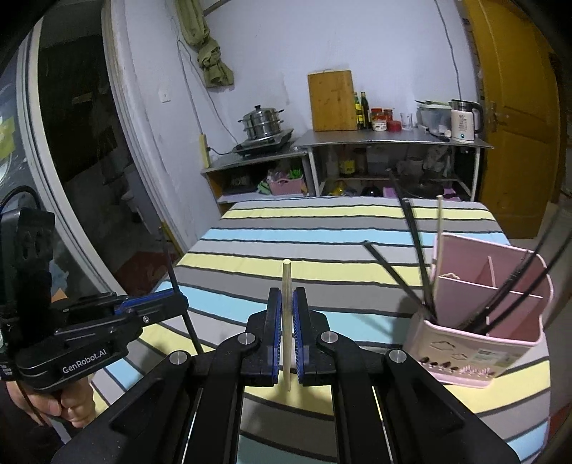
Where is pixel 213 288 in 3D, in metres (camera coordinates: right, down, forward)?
(-0.136, 0.095, 0.399)

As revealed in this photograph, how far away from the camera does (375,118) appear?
1213 mm

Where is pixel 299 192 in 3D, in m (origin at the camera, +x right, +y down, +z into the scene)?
(0.094, -0.281, 1.310)

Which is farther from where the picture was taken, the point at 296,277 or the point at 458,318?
the point at 296,277

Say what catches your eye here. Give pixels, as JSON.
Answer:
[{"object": "pale wooden chopstick", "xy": [286, 278]}, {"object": "pink divided utensil holder", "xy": [479, 322]}]

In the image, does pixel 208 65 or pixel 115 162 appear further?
pixel 115 162

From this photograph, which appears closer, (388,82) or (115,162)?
(388,82)

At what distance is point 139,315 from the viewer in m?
0.116

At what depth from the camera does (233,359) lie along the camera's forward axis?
0.065m

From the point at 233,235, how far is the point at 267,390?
38.5cm

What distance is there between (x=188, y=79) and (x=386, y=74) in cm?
135.5

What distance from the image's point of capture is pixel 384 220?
1.484ft

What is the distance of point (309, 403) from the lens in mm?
201

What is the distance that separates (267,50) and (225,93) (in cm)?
49.7

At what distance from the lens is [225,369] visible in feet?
0.199

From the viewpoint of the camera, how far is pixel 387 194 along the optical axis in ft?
4.275

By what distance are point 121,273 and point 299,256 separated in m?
2.271

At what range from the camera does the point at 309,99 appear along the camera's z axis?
132.5 cm
